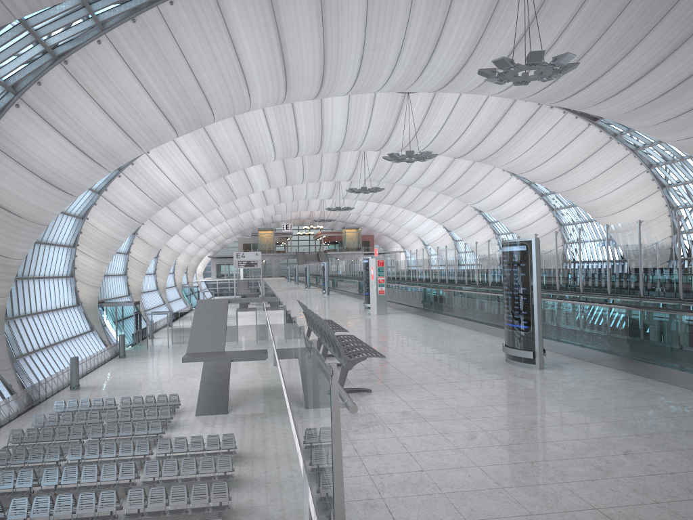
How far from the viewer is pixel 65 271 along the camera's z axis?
43.8m

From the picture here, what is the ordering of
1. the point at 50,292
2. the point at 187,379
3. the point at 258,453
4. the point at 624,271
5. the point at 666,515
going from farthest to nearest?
1. the point at 50,292
2. the point at 187,379
3. the point at 258,453
4. the point at 624,271
5. the point at 666,515

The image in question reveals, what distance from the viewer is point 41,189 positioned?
28.4 metres

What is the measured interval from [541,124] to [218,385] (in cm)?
3273

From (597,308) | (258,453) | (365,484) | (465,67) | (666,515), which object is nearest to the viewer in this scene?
(666,515)

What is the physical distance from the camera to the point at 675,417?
5770 mm

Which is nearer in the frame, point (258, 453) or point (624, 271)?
point (624, 271)

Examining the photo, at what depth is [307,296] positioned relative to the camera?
108 feet

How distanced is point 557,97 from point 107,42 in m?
25.1

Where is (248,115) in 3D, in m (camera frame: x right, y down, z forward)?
(-7.07, -10.45, 43.39)

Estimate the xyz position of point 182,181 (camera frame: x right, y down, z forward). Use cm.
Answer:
(-1288, -614, 4711)

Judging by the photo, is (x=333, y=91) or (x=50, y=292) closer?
(x=333, y=91)

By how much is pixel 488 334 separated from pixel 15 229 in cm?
2487

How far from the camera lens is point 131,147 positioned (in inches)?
1198

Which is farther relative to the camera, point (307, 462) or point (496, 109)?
point (496, 109)

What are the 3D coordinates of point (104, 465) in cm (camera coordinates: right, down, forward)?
(-724, 615, 1797)

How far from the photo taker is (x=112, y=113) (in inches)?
1076

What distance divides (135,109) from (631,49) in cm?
2455

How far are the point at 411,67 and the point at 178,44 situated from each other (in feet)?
40.0

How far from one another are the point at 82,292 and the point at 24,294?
10185mm

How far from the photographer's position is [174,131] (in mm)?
31388

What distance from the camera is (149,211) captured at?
48.2 metres

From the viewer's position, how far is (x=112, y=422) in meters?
25.2
